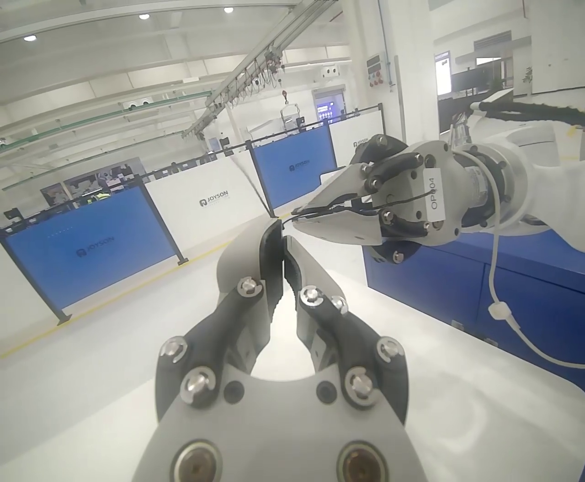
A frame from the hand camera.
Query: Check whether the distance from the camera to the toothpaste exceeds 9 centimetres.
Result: not visible
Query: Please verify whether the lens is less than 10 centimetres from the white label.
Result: no
